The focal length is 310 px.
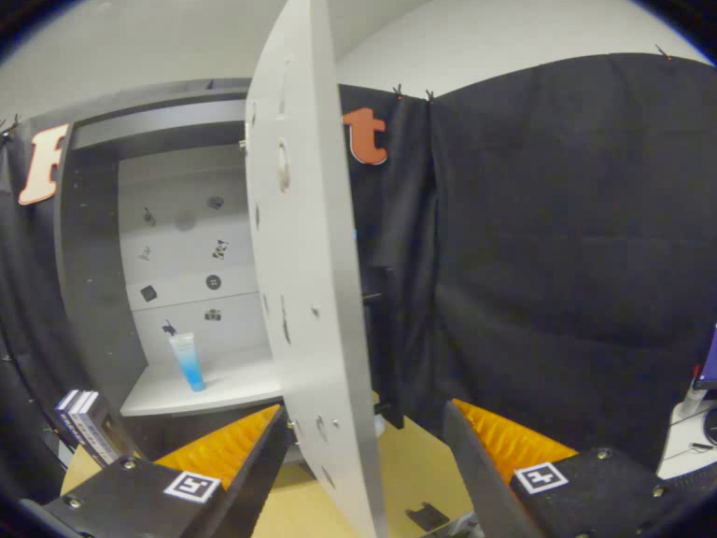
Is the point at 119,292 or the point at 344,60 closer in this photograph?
the point at 119,292

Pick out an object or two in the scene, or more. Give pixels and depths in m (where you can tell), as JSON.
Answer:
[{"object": "white shelf", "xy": [228, 389], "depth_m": 0.491}, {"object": "cabinet", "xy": [88, 249]}]

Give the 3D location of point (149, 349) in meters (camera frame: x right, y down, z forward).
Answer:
(-0.545, 0.227, 0.634)

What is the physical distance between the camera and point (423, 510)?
1.418 feet

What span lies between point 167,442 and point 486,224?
4.178ft

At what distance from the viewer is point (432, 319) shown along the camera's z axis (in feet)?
4.301

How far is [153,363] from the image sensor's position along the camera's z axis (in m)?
0.630

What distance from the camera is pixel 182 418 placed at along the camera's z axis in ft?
2.116

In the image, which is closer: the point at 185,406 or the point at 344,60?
the point at 185,406

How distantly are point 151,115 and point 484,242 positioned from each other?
42.85 inches

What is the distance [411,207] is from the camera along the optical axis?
116.8 centimetres

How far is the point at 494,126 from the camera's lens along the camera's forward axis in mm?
931

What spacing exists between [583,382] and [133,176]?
1.491m

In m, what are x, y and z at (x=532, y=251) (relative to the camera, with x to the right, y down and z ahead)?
(0.570, -0.074, 0.891)

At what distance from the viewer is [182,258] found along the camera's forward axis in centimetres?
67.6

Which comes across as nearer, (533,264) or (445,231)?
(533,264)

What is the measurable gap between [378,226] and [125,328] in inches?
36.39

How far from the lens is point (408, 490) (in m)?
0.504
